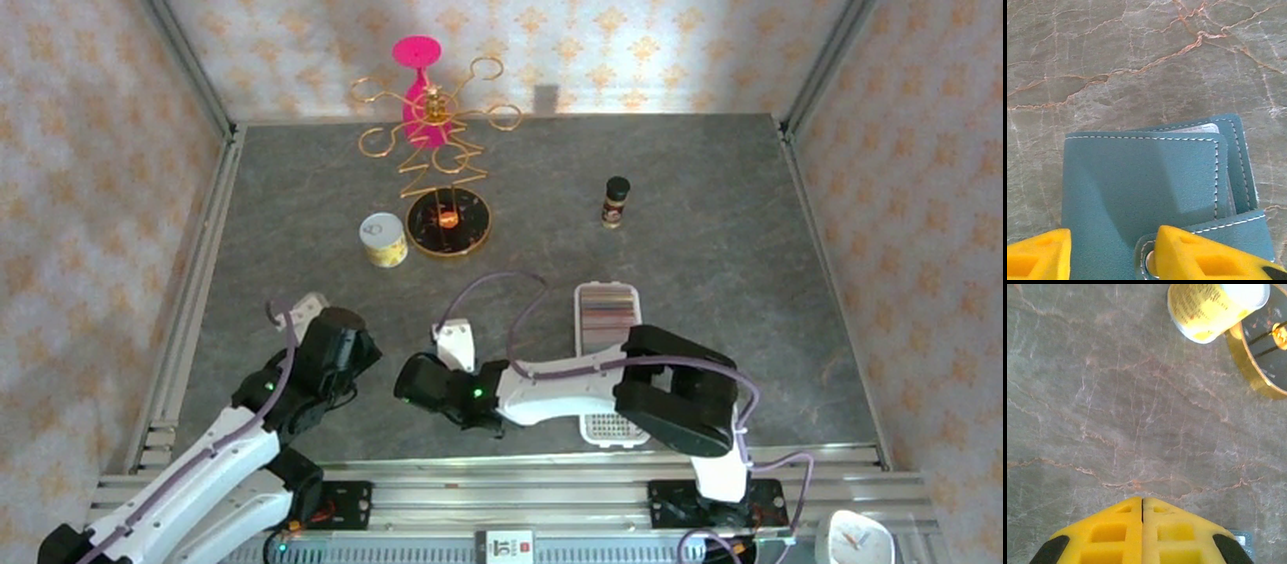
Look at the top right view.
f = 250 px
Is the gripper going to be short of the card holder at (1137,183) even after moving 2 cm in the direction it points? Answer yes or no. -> no
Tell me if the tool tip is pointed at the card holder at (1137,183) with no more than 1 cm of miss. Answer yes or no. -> no
